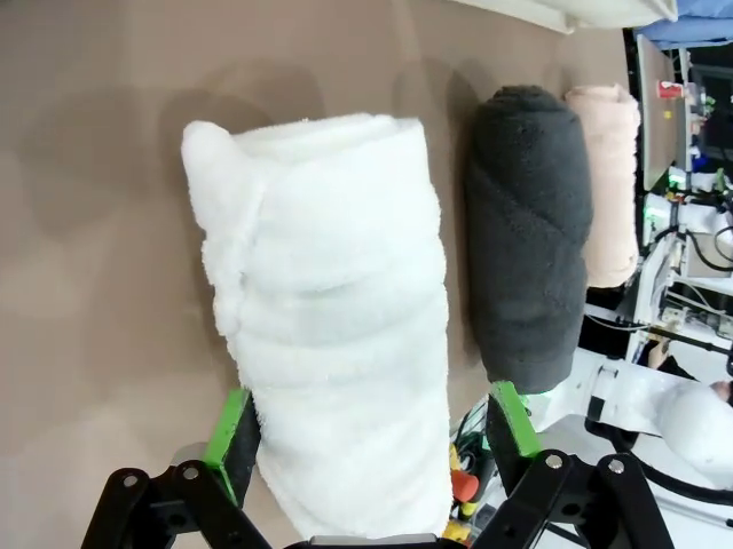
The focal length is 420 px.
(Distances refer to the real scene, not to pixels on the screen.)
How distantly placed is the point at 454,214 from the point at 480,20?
147 mm

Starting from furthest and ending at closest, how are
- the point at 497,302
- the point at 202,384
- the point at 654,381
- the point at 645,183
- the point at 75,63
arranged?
the point at 645,183, the point at 654,381, the point at 497,302, the point at 202,384, the point at 75,63

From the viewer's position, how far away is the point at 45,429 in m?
0.118

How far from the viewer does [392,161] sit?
0.372 feet

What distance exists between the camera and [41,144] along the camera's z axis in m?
0.104

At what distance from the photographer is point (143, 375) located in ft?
0.479

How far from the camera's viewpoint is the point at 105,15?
10.6cm

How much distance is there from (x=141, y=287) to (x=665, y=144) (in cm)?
220.7

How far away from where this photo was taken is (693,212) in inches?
48.98

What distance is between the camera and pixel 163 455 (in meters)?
0.156

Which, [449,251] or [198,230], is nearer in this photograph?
[198,230]

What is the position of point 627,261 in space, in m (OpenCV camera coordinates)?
(0.278, -0.021, 0.382)

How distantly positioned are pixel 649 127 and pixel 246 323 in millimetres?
1692

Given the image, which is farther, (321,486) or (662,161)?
(662,161)

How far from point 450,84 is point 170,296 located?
20.4cm

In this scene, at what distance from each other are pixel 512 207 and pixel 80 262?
0.712 feet

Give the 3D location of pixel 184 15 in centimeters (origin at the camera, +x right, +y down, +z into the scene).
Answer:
(-7.0, -10.3, 12.7)

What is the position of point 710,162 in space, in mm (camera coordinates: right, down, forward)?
(3435, -1176, 2988)

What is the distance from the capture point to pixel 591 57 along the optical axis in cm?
41.5

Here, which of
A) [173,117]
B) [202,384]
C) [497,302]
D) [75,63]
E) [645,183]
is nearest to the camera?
[75,63]

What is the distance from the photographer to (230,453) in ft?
0.350

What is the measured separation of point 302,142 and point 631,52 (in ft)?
5.127

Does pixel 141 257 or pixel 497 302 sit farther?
pixel 497 302
